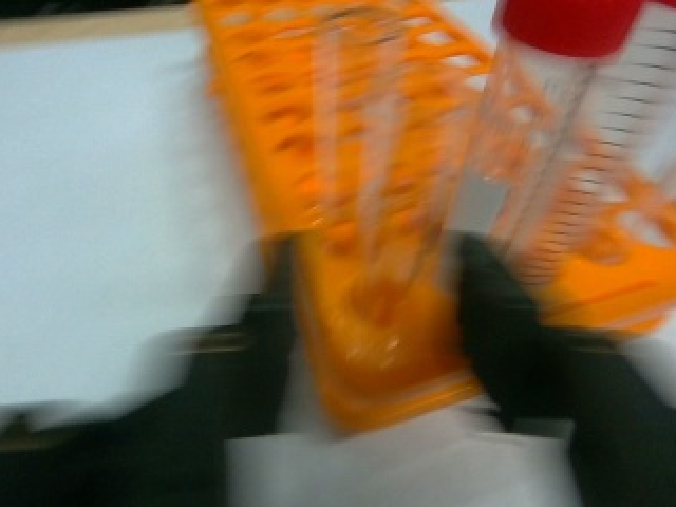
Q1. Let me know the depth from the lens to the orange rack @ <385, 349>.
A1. 11 cm

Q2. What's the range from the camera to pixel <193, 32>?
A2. 32 cm

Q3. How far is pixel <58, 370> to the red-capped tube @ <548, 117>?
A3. 16 cm

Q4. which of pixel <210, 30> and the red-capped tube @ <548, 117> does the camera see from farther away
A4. pixel <210, 30>

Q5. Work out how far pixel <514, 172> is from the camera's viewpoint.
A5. 8 cm

